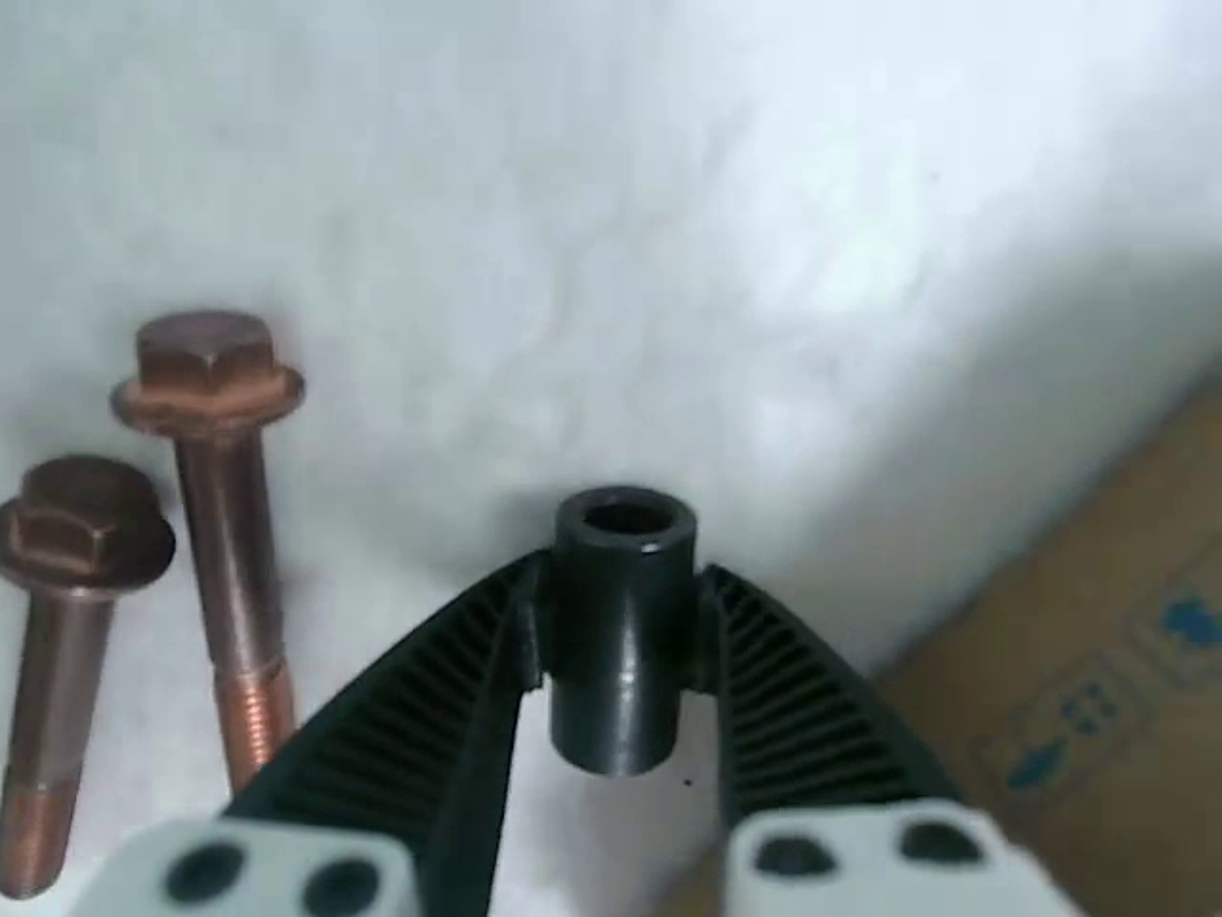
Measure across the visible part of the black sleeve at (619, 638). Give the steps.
True span ≈ 4.3 cm
Edge pixels: (608, 488), (629, 774)
Span in pixels = √((629 - 608)² + (774 - 488)²) = 287 px
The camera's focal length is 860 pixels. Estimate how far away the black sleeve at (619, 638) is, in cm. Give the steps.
Depth = focal length · true span / span in pixels = 860 · 4.3 / 287 = 12.9 cm
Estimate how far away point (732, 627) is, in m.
0.11
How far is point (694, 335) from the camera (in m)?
0.11
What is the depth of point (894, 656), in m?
0.13
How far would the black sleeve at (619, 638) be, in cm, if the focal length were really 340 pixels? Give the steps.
Depth = focal length · true span / span in pixels = 340 · 4.3 / 287 = 5.1 cm
